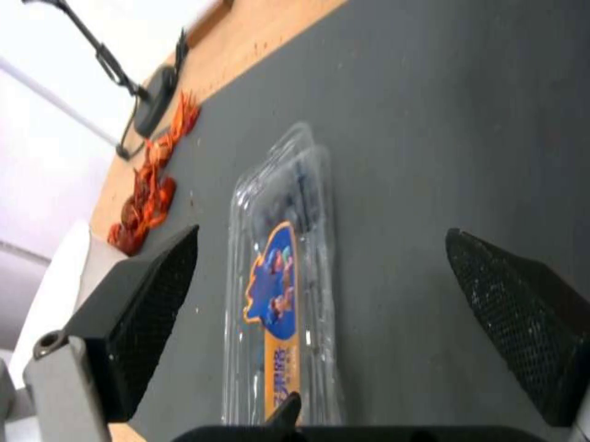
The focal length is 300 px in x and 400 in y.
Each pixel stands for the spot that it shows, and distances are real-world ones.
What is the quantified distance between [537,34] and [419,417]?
0.656 feet

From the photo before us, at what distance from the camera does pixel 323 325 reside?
229 millimetres

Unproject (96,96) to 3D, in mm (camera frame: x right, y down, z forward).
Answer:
(-702, -335, 1039)

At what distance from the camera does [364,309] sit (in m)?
0.212

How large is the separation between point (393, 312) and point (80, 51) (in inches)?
42.49

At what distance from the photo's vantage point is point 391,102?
257 mm

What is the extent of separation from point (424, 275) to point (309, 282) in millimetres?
93

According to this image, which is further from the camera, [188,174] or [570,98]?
[188,174]

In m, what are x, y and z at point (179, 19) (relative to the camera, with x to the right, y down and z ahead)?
(-0.272, -0.356, 0.688)

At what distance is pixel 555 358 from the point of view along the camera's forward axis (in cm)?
7.1

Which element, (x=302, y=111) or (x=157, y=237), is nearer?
(x=302, y=111)

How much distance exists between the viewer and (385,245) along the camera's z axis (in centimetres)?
21.8

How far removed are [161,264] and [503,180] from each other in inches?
7.55

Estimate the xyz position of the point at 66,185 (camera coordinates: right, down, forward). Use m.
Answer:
(-0.878, -0.109, 1.128)

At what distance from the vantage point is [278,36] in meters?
0.434

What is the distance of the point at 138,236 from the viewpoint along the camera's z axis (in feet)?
1.635

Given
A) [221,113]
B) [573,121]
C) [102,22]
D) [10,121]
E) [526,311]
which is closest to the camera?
[526,311]

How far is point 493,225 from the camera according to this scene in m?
0.176

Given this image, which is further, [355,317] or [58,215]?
[58,215]

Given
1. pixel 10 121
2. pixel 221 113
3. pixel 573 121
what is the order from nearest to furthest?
pixel 573 121, pixel 221 113, pixel 10 121

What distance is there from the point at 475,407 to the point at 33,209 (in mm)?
1390

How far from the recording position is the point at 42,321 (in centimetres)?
47.2

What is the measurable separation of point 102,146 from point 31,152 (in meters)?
0.224
